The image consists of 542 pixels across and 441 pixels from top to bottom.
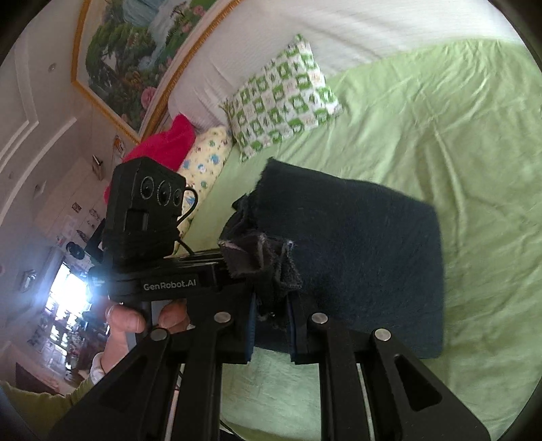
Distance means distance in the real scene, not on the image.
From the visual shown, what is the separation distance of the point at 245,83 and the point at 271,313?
57.0 cm

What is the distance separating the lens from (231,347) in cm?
6.6

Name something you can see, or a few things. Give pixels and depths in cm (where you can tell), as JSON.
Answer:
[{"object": "checked pillow", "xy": [285, 98], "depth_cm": 41.9}, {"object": "dark fleecy pants", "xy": [356, 258]}, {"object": "wrinkled green sheet", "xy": [457, 136]}]

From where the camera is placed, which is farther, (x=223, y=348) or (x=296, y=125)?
(x=296, y=125)

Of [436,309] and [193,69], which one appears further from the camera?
[193,69]

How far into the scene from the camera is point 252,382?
177mm

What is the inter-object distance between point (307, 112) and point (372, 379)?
47.5 cm

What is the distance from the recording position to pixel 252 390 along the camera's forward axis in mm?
170

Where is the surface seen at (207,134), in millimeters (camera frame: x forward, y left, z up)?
(660, 216, 310)

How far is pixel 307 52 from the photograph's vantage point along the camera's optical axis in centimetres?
35.3

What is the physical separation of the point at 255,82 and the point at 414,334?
579 millimetres

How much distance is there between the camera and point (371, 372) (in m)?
0.06

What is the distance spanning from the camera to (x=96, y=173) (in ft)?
6.73

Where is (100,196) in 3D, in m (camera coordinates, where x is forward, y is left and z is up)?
(2.161, 2.342, 0.376)

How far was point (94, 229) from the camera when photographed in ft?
6.84

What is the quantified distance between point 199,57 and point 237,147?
1.139 ft

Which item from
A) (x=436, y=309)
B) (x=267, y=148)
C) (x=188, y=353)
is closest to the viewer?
(x=188, y=353)

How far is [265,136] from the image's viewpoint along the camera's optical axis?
510 millimetres
